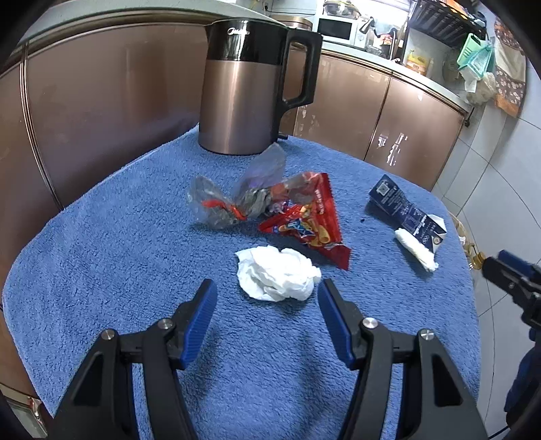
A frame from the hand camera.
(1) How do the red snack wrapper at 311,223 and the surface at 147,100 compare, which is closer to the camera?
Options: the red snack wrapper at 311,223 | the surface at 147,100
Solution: the red snack wrapper at 311,223
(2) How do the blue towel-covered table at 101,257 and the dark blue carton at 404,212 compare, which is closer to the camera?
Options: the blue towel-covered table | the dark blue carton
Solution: the blue towel-covered table
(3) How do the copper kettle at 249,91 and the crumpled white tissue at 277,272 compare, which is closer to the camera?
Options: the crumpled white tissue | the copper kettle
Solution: the crumpled white tissue
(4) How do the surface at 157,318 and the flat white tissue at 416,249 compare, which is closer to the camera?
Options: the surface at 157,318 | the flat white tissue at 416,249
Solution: the surface at 157,318
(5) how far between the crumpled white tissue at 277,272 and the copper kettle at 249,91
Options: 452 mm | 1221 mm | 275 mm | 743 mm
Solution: 275 mm
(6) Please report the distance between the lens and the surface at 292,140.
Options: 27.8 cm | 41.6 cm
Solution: 41.6 cm
